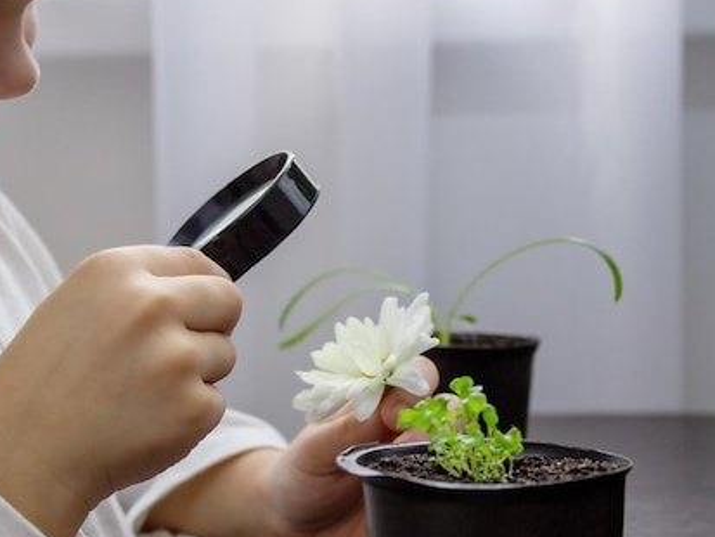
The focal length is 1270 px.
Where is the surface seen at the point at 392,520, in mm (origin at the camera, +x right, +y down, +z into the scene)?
(10, 76, 382)

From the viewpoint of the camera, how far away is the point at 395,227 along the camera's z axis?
1.19 meters

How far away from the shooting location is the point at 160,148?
1.21 m

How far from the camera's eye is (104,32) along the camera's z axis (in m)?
1.30

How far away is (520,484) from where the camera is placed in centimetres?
36

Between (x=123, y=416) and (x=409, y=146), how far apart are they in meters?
0.77

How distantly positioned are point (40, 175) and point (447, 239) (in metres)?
0.43

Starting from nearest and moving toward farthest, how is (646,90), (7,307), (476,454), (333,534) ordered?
1. (476,454)
2. (333,534)
3. (7,307)
4. (646,90)

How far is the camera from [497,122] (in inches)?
49.1

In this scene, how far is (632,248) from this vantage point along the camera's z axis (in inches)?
46.0

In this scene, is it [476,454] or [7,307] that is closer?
[476,454]

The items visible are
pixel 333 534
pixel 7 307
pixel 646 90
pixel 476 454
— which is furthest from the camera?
pixel 646 90

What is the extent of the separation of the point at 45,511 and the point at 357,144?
781mm

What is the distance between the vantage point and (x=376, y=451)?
1.43 feet

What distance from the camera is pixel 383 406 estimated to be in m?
0.53

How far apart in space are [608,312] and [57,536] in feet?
2.68

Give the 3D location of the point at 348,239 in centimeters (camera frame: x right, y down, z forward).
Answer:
(-1, -3, 120)

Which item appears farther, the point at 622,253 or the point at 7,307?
the point at 622,253

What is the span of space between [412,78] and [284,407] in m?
0.34

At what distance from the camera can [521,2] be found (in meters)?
1.22

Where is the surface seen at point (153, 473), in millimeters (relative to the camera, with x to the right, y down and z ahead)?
(-75, 75, 465)

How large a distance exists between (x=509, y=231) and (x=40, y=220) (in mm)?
492

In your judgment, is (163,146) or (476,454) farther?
(163,146)
